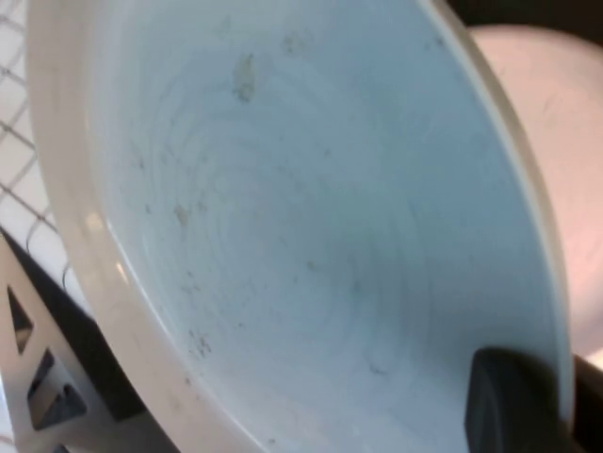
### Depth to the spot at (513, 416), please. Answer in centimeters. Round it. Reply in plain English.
The camera is separated from the spot at (513, 416) by 9 centimeters.

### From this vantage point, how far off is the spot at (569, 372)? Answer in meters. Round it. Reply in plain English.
Along the camera's viewing axis, the spot at (569, 372) is 0.10 meters out.

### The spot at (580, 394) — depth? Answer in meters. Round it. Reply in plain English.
In this image, the depth of the spot at (580, 394) is roughly 0.10 meters.

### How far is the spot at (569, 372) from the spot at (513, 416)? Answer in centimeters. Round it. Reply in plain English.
The spot at (513, 416) lies at a distance from the spot at (569, 372) of about 2 centimeters.

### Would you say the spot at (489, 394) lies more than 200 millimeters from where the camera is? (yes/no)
no

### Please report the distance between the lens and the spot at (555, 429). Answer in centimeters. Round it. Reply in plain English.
The z-distance from the camera to the spot at (555, 429) is 8 centimeters.

